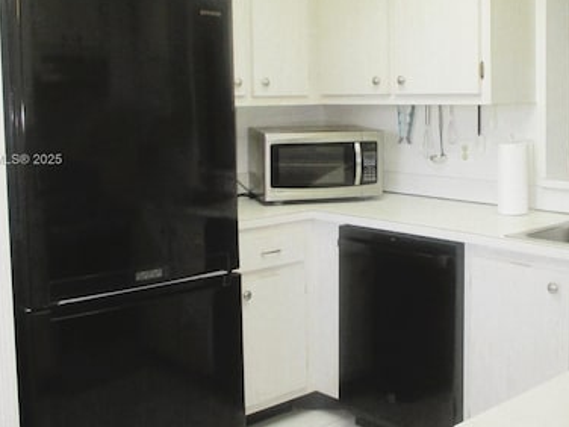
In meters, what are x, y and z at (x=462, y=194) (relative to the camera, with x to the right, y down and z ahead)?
(0.79, -0.08, 3.38)

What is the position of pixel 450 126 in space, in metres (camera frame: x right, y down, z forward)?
(0.75, -0.39, 3.42)

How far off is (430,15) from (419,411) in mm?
1537

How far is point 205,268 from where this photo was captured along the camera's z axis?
8.99ft

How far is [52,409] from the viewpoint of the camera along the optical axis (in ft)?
8.07

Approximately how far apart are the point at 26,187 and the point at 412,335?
57.2 inches

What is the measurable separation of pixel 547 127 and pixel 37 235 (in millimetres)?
1957

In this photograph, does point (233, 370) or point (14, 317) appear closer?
point (14, 317)

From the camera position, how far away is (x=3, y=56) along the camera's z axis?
2.27m

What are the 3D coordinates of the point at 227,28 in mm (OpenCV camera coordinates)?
(-199, -652, 2711)

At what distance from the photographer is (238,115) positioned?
3635mm

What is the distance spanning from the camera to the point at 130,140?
2.49m

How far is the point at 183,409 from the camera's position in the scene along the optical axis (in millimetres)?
2753

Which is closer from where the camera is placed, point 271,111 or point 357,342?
point 357,342

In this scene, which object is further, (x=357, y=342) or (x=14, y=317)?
(x=357, y=342)

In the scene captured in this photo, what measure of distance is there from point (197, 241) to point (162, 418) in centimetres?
60

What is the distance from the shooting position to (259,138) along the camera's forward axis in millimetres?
3356

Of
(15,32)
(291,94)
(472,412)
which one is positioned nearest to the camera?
(15,32)

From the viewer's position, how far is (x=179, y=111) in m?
2.60

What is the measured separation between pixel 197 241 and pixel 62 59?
2.47 feet

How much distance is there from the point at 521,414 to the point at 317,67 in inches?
102

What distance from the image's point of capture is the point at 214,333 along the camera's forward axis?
2.80m

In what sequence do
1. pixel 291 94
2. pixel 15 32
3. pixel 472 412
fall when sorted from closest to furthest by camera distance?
pixel 15 32, pixel 472 412, pixel 291 94
